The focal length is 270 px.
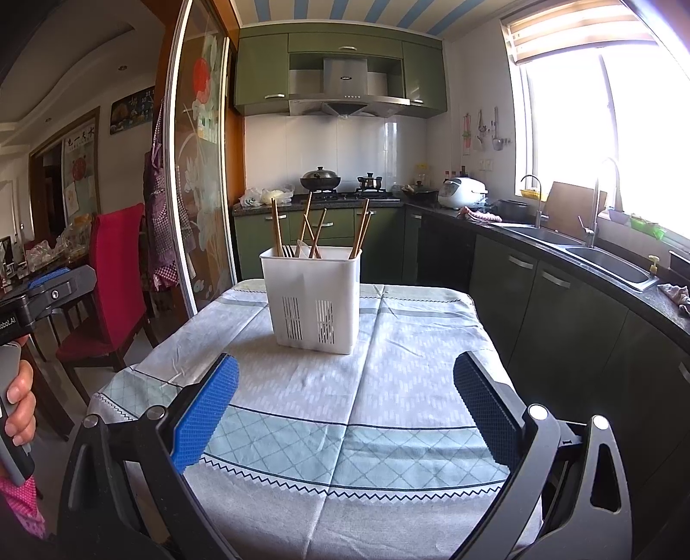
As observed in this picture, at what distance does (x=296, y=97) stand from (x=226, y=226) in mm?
1074

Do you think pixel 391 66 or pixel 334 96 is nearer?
pixel 334 96

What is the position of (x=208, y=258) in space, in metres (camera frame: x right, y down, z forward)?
(-0.720, -0.141, 1.289)

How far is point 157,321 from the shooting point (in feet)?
5.962

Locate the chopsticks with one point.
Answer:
(318, 229)

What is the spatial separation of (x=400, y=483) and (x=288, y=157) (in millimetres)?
2375

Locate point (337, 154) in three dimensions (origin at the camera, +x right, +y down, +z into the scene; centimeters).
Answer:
(-4.5, -115.6, 216.5)

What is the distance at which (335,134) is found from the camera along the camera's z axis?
82.55 inches

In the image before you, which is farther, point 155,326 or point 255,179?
point 255,179

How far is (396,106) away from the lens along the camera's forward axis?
5.682ft

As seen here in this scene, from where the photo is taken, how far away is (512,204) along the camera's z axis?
1.271 m

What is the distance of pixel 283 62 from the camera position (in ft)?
4.791

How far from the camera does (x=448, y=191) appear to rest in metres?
1.515

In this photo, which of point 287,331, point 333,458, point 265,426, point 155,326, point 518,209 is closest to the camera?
point 333,458

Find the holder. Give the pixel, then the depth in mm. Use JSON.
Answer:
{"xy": [313, 297], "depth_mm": 376}

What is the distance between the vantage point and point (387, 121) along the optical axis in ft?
6.926

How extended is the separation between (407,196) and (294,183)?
3.214 ft

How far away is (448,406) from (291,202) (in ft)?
6.266

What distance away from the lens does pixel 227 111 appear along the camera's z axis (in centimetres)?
153.6
